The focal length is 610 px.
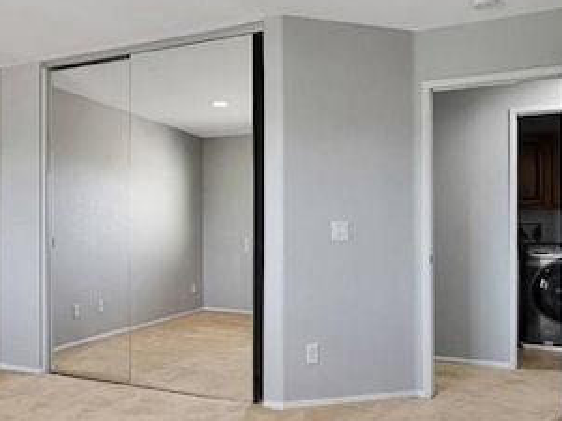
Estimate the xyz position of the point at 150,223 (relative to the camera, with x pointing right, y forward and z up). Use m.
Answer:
(-1.04, 4.72, -0.10)

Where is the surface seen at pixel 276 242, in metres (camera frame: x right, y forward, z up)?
(-0.04, 3.66, -0.19)

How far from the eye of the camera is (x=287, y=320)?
3.65 metres

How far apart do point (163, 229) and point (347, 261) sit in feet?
5.25

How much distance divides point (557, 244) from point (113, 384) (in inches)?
165

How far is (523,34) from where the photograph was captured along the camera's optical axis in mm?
3931

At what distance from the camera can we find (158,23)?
367 cm

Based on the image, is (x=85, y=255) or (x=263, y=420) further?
(x=85, y=255)

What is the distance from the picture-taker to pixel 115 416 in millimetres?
3294

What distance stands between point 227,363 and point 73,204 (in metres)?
1.66

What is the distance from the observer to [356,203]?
390 centimetres

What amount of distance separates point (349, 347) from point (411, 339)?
430 mm

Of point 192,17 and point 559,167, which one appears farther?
point 559,167

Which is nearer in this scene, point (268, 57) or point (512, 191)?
point (268, 57)

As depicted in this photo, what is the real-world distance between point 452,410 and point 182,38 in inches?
110

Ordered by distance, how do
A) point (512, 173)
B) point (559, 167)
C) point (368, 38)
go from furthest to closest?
point (559, 167)
point (512, 173)
point (368, 38)

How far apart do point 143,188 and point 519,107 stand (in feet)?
9.69

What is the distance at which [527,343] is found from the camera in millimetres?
5749

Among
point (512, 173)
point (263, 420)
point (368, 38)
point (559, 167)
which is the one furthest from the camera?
point (559, 167)

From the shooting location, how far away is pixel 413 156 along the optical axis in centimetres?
405

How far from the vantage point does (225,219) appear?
4.43 m

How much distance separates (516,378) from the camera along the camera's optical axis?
4580 millimetres

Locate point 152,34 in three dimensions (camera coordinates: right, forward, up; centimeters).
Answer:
(-83, 386, 114)
